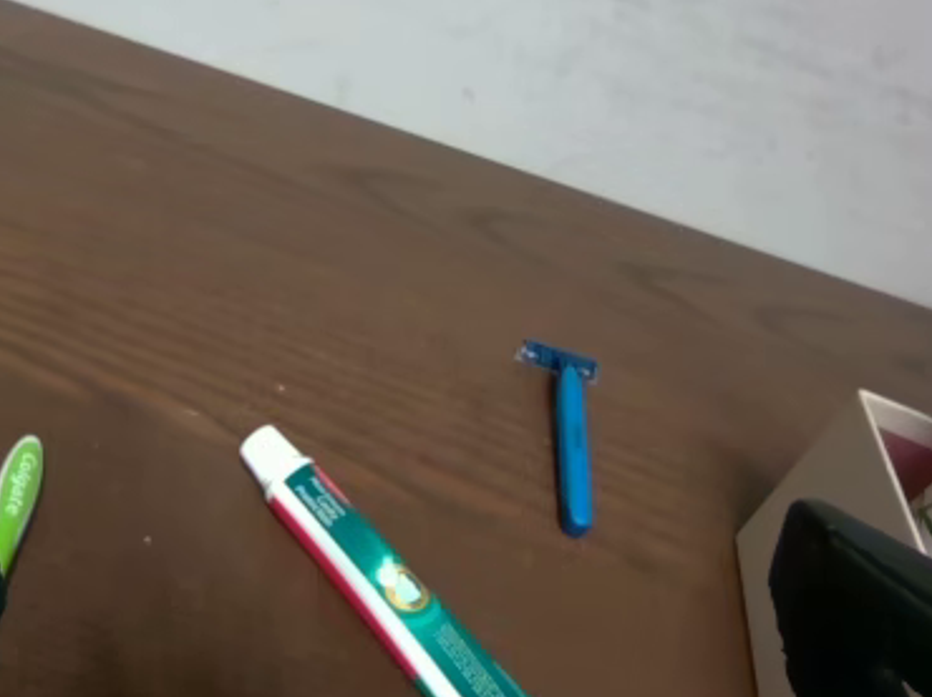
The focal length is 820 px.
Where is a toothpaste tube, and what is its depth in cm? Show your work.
Pixel: (442, 657)
Opposite edges: (355, 605), (401, 563)
Size in the image = √((401 − 355)² + (605 − 563)²) = 62 px
Actual size ≈ 2.0 cm
Depth = focal length × actual size ÷ size in the image = 820 × 2.0 ÷ 62 = 26.5 cm
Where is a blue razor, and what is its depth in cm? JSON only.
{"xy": [570, 366], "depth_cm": 39.7}
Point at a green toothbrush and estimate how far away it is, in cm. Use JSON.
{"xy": [16, 491], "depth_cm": 26.1}
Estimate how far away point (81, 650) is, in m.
0.236
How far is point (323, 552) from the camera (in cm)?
27.3
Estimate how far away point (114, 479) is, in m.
0.289
